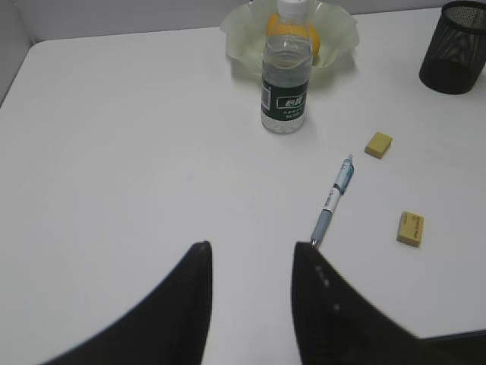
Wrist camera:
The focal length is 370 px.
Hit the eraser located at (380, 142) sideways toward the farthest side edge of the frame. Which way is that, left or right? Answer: left
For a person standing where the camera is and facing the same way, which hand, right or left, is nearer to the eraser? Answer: right
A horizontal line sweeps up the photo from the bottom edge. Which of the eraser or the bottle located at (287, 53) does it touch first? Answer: the eraser
